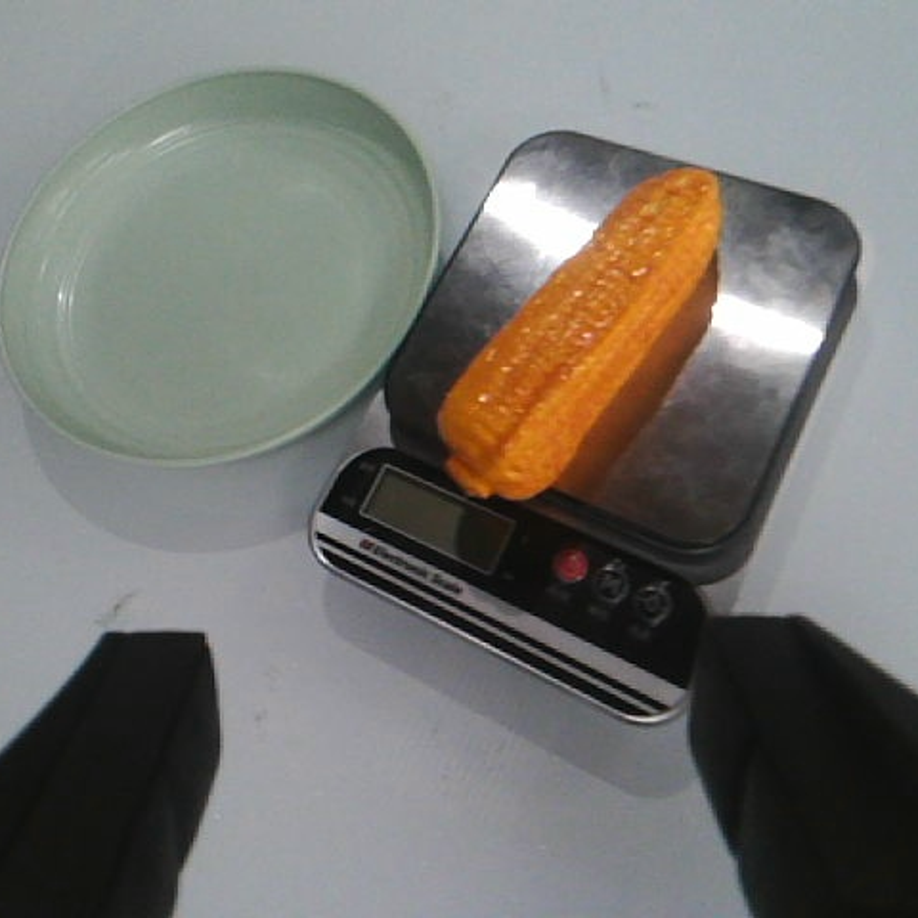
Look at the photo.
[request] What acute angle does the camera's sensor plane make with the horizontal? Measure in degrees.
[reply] 25
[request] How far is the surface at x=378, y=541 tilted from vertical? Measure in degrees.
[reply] 88
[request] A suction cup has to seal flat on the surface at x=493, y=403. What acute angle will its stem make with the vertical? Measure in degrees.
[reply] 4
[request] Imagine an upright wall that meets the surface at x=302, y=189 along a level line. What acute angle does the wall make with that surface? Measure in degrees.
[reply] 87
